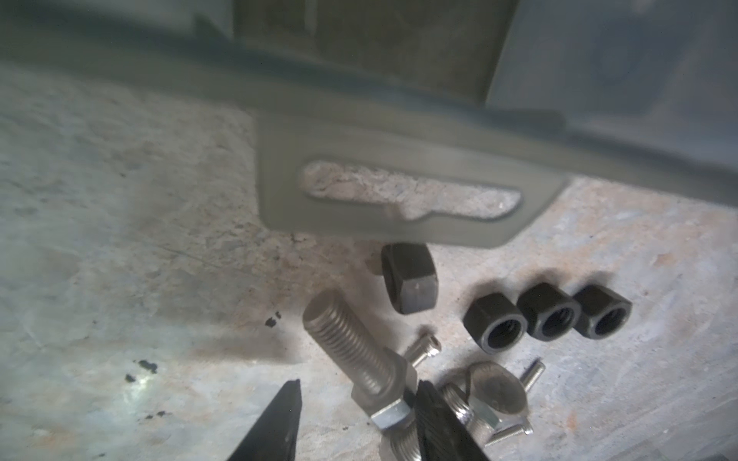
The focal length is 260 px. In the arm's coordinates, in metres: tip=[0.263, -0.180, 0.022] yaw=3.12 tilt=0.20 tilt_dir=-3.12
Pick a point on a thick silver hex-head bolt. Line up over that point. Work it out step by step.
Thick silver hex-head bolt: pixel (383, 375)
Spot straight below the gripper: (358, 391)
Offset right in the picture ≈ 0.008 m
Offset up in the picture ≈ 0.008 m
Picture right, in the arm's axes = (cos(yaw), sin(yaw)) = (cos(3.12), sin(3.12)) = (-1.000, 0.022)
Picture up, in the arm's axes = (-sin(yaw), cos(yaw)) = (-0.022, -1.000)
Move = offset right * picture right + offset up * picture up = 0.008 * (-1.000, 0.022) + 0.008 * (-0.022, -1.000) = (-0.008, -0.008) m
Target = tip + move = (0.263, -0.180) + (-0.008, -0.008) = (0.255, -0.188) m
Length of the move = sqrt((-0.008)^2 + (-0.008)^2) = 0.011 m
Lined up already (within 0.02 m)? 0.011 < 0.02, so yes
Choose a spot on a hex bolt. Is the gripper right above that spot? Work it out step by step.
Hex bolt: pixel (334, 325)
Spot straight below the gripper: (358, 391)
Offset right in the picture ≈ -0.008 m
Offset up in the picture ≈ 0.029 m
Picture right, in the arm's axes = (cos(yaw), sin(yaw)) = (cos(3.12), sin(3.12)) = (-1.000, 0.022)
Picture up, in the arm's axes = (-sin(yaw), cos(yaw)) = (-0.022, -1.000)
Move = offset right * picture right + offset up * picture up = -0.008 * (-1.000, 0.022) + 0.029 * (-0.022, -1.000) = (0.007, -0.029) m
Target = tip + move = (0.263, -0.180) + (0.007, -0.029) = (0.270, -0.209) m
Length of the move = sqrt(0.007^2 + (-0.029)^2) = 0.030 m
Lined up (within 0.02 m)? 0.030 >= 0.02, so no
